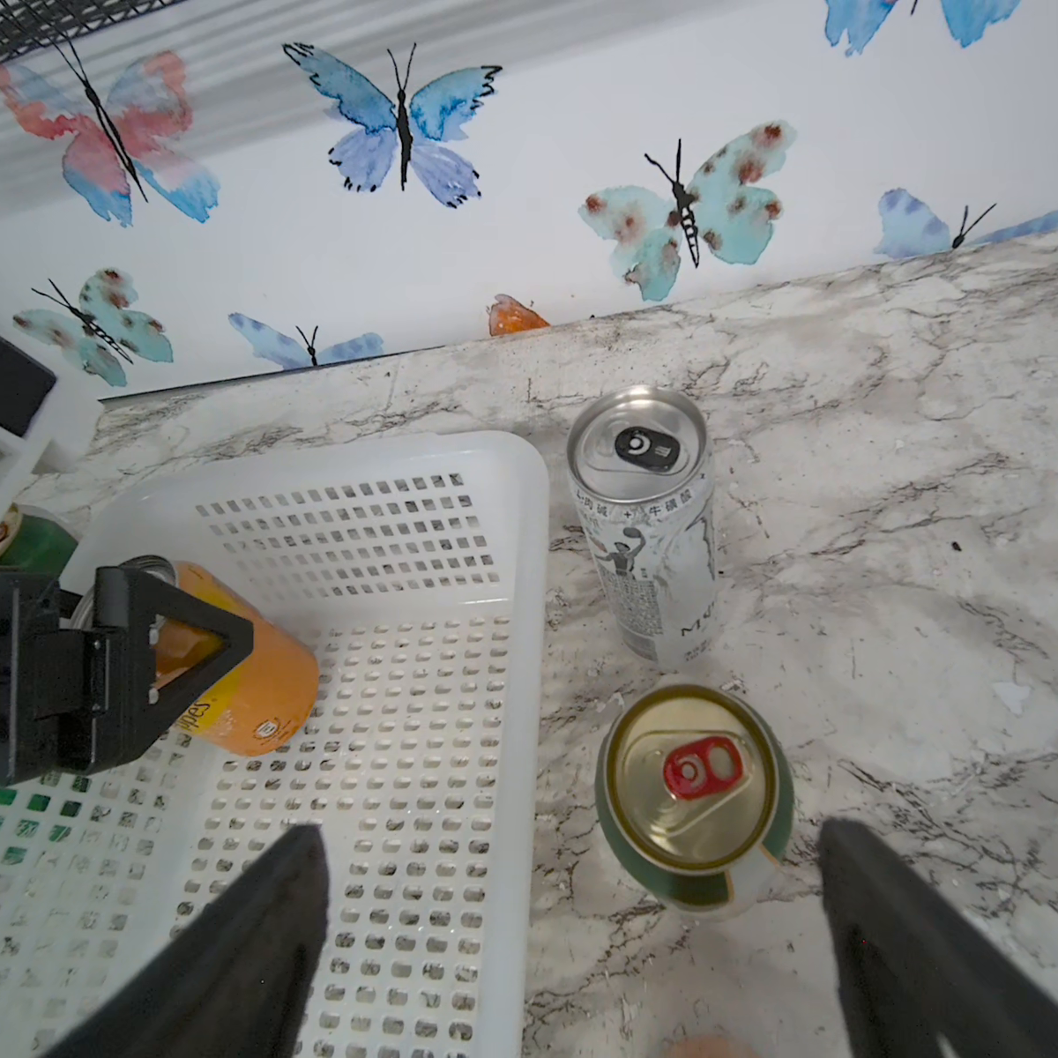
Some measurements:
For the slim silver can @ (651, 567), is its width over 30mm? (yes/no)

Yes

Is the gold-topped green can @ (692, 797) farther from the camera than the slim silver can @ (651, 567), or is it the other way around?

Probably the slim silver can.

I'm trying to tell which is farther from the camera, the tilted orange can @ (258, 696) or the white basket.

The tilted orange can is further away.

